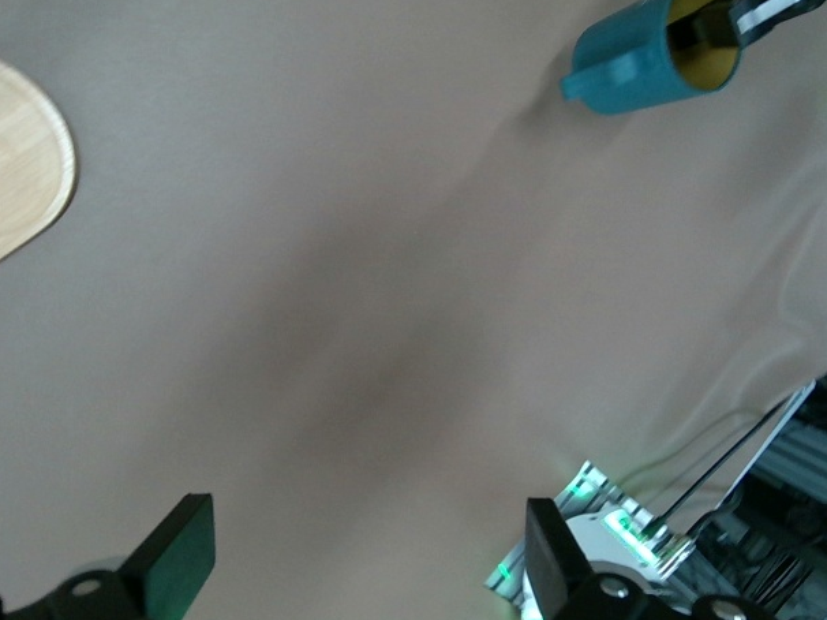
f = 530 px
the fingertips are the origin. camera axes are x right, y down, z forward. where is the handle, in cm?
(19.4, -26.2, 28.2)
